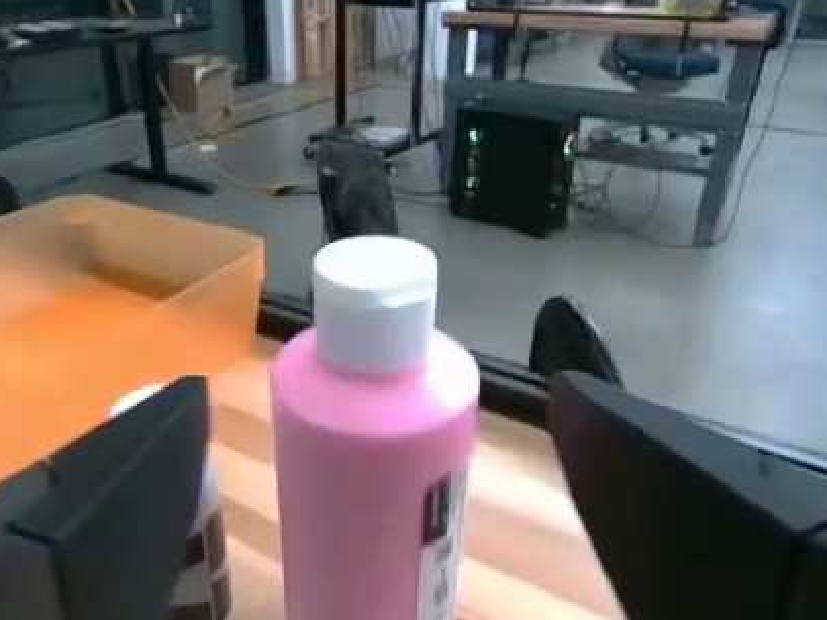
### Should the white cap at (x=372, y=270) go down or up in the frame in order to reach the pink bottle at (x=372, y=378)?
down

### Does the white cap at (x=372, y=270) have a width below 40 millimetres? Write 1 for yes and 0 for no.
1

